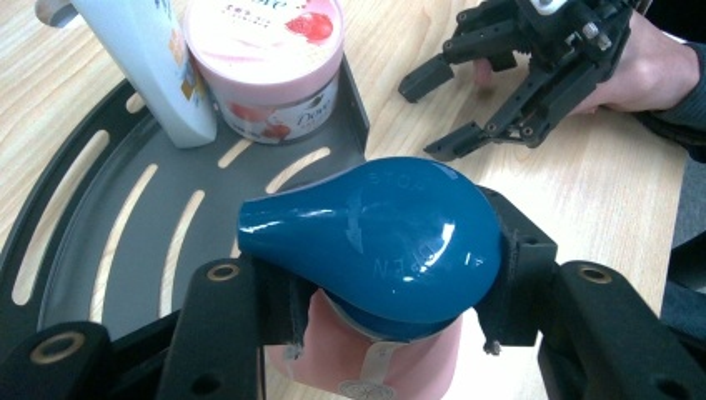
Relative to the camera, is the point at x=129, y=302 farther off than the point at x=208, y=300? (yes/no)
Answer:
yes
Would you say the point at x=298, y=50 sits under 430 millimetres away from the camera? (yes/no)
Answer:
yes
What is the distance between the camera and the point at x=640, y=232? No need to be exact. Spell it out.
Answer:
two hundred sixty-seven millimetres
